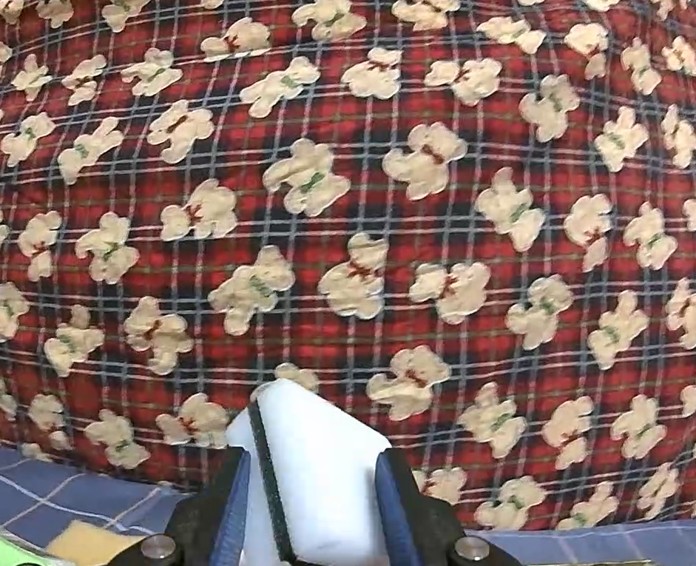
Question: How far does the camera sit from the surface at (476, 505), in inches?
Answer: approx. 16.7 inches

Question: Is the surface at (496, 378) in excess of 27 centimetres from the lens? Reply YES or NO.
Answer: YES

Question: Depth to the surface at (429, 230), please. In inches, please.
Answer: approx. 16.4 inches

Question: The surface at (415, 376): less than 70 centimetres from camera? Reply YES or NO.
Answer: YES

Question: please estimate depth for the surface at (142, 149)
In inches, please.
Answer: approx. 16.1 inches

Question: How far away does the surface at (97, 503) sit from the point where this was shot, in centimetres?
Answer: approx. 35.8 centimetres

